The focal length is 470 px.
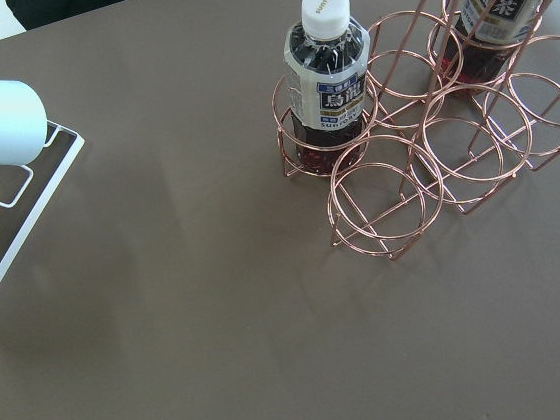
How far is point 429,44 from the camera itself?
1.640 feet

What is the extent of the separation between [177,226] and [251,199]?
0.263ft

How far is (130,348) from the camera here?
0.445 m

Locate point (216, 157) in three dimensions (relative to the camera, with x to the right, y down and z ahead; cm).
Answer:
(-6.8, -5.6, 49.8)

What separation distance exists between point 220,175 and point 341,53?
217mm

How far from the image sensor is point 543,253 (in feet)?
1.475

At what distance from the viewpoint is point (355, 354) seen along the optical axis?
43.2 centimetres

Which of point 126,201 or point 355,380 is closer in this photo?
point 355,380

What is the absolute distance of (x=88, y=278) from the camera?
0.467 meters

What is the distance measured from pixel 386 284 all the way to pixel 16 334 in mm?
362

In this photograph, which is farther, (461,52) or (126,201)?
(126,201)

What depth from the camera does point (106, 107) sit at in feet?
1.712

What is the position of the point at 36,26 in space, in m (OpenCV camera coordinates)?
(-0.300, -0.226, 0.580)

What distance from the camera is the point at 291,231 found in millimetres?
470

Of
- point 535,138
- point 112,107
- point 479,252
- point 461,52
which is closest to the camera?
point 461,52

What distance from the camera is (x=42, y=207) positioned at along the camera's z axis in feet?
1.604

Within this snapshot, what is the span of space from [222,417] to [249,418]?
25 mm

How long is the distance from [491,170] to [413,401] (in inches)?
9.60

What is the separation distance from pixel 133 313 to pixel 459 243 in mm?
327

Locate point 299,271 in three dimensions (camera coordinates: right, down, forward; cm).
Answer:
(1.9, 6.1, 45.8)

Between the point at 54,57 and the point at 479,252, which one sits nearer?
the point at 479,252

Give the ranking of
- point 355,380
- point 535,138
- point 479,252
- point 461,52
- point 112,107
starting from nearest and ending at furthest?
point 461,52 < point 355,380 < point 479,252 < point 535,138 < point 112,107

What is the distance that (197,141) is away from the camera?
50.4 cm
